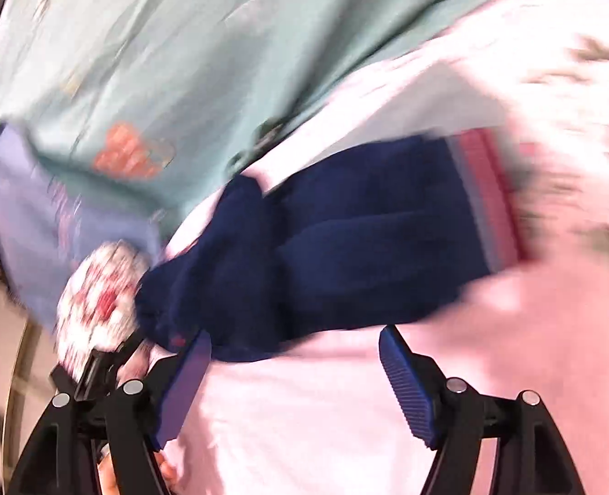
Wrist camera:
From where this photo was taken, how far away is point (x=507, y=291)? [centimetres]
11.9 centimetres

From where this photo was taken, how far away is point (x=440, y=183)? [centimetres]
14.4 centimetres

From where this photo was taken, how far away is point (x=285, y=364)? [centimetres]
21.2 centimetres

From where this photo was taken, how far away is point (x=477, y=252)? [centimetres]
13.4 centimetres

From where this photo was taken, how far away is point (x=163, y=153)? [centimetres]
44.0 centimetres

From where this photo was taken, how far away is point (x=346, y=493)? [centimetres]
12.1 centimetres

